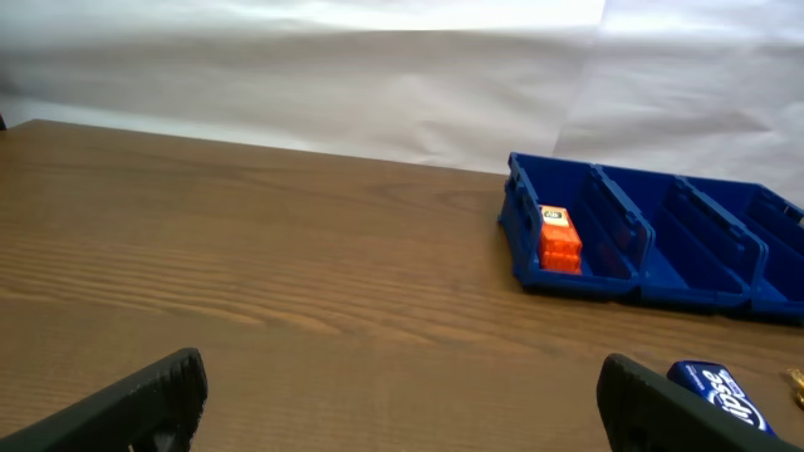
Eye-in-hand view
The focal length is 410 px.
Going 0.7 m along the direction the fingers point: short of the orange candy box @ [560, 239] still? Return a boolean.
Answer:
False
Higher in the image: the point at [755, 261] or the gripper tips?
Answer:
The point at [755, 261]
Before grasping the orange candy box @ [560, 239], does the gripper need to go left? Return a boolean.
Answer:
False
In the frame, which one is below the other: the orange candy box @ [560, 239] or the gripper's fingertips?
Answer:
The gripper's fingertips
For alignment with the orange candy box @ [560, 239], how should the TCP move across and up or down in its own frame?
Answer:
Right by 0.144 m, then down by 0.113 m
